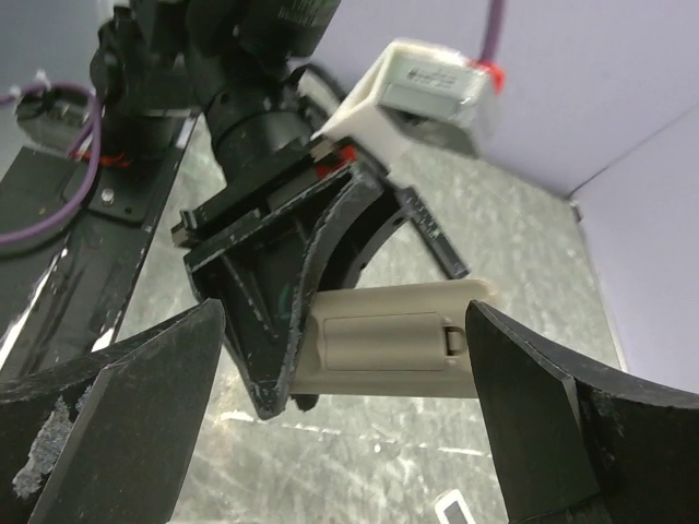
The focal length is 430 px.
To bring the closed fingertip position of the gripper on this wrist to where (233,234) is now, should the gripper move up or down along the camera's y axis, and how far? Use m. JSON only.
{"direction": "up", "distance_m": 0.030}

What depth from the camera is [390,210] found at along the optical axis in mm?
217

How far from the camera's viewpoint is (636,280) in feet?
2.438

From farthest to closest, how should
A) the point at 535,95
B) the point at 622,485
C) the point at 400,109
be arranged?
the point at 535,95
the point at 400,109
the point at 622,485

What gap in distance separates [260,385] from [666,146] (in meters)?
0.856

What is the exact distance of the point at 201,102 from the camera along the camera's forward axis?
231 millimetres

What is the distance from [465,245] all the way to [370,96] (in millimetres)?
497

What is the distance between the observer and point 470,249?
644 millimetres

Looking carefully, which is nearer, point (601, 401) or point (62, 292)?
point (601, 401)

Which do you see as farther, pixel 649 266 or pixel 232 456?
pixel 649 266

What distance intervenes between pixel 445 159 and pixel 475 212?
0.106m

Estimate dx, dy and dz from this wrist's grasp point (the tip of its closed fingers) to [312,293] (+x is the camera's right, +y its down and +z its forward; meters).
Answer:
(-0.015, -0.003, 0.049)

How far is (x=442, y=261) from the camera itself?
0.584m

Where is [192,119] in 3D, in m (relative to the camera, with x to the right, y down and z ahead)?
(-0.193, -0.164, 0.500)

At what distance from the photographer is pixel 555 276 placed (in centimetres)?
72.1

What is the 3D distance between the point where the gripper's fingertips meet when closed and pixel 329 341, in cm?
5.1

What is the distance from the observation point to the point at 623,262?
0.773m

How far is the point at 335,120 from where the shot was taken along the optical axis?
179 mm

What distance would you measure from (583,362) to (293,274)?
0.436 feet

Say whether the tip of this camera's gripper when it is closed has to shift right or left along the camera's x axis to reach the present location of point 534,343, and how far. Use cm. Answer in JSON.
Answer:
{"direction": "right", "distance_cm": 4.8}

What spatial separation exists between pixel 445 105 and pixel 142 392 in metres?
0.139

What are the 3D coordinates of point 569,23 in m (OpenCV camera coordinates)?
(0.309, -0.344, 0.619)

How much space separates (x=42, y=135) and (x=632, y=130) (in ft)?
2.934

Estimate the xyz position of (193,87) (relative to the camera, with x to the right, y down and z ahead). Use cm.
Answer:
(-9.1, -9.5, 23.7)

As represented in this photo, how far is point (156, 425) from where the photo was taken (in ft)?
0.338

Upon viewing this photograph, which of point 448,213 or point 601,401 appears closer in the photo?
point 601,401

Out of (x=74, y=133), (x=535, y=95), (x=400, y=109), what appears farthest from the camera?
(x=535, y=95)
